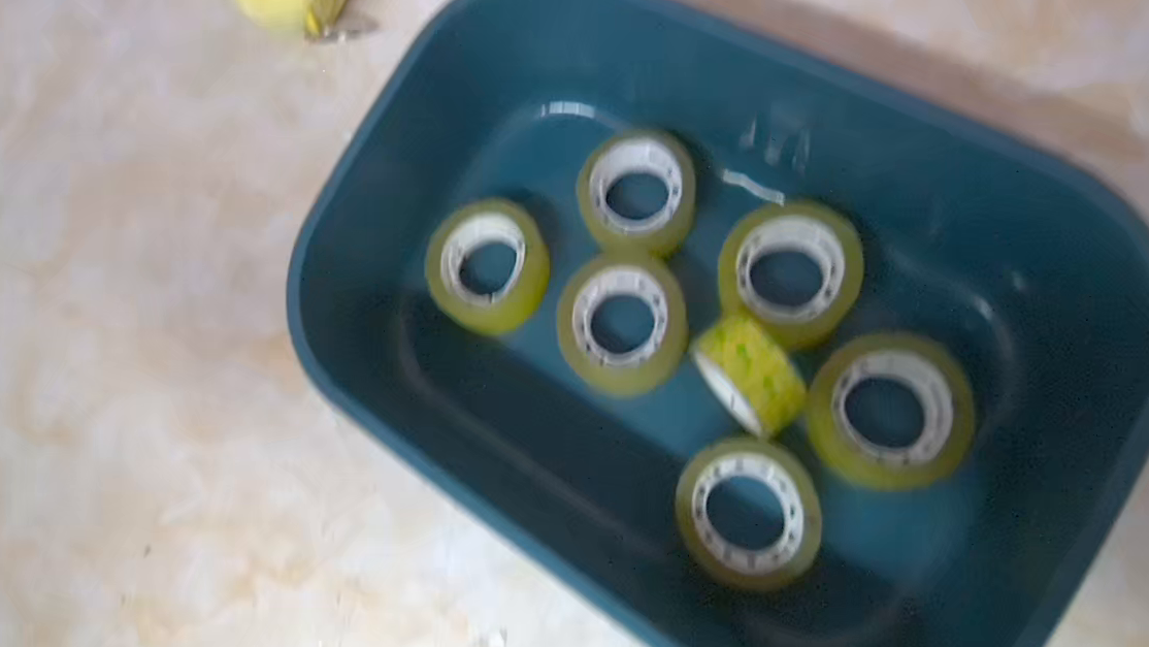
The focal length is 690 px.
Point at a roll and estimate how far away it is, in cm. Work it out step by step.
Pixel: (482, 223)
Endpoints: (444, 221), (534, 311)
Apparent size = sqrt((534 - 444)**2 + (311 - 221)**2) = 127 px
Real size ~ 5.1 cm
Depth = focal length * real size / apparent size = 690 * 5.1 / 127 = 27.7 cm
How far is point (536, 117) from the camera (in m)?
0.30
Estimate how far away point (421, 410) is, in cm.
28.3
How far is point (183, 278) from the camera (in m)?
0.34
